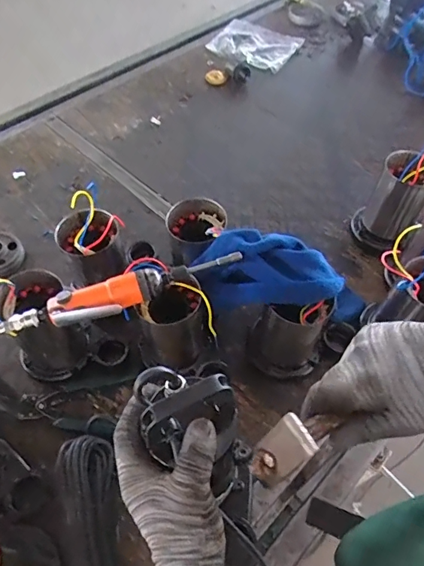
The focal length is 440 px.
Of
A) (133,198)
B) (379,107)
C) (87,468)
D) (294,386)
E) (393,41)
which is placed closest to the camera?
(87,468)

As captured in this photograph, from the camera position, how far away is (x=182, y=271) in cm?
57.5

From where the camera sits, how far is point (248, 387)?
69.2 cm

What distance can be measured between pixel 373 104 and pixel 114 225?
83.9cm

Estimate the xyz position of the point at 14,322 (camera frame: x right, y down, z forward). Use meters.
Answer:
(-0.243, 0.049, 0.539)

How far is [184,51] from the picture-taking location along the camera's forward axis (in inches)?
50.95

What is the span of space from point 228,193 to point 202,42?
2.159ft

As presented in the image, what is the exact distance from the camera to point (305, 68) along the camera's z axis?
127.7 centimetres

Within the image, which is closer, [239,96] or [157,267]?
[157,267]

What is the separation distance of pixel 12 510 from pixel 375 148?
3.331 feet

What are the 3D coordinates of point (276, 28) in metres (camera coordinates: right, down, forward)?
(0.202, -0.797, 1.372)

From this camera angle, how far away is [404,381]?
33.8 cm

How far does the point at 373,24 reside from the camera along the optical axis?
1.329 metres

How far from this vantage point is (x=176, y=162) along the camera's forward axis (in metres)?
0.993

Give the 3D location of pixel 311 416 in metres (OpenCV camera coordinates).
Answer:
(0.085, 0.114, 0.374)

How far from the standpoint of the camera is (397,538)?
33.9 cm

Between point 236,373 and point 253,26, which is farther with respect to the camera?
point 253,26

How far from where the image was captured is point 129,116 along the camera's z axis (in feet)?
3.601

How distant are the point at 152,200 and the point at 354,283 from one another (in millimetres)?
446

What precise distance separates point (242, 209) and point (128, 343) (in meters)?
0.382

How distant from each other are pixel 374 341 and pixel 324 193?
0.643m

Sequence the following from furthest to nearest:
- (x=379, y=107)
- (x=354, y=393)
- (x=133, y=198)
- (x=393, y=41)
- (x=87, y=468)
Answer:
(x=393, y=41), (x=379, y=107), (x=133, y=198), (x=87, y=468), (x=354, y=393)
